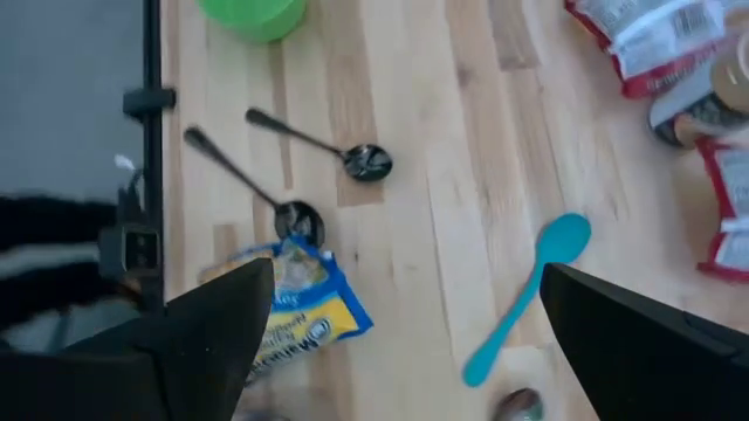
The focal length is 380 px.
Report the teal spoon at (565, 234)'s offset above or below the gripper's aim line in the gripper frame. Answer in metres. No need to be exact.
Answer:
0.08 metres down
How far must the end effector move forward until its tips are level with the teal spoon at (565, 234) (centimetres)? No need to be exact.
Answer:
Approx. 21 centimetres
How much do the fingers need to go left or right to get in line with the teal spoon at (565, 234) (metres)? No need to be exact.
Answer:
0.16 metres right
